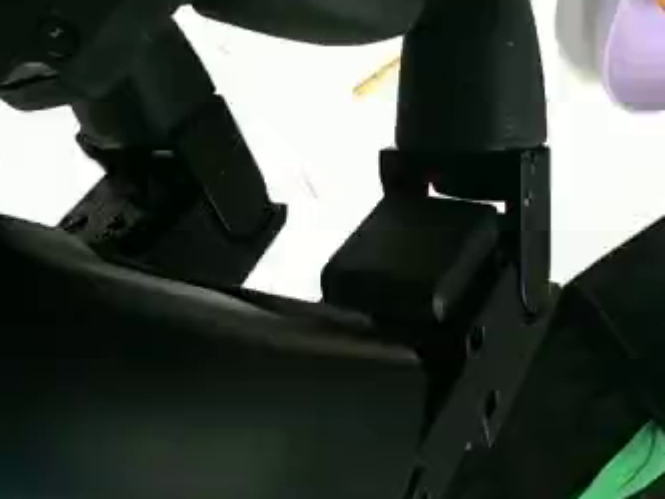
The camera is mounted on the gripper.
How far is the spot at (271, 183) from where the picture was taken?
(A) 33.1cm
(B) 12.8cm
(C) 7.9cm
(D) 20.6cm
A
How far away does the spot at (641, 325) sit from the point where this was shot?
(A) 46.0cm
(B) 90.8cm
B
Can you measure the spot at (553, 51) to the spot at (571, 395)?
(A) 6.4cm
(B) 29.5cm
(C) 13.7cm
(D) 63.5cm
D
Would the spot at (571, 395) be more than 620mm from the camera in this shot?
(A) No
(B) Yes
B
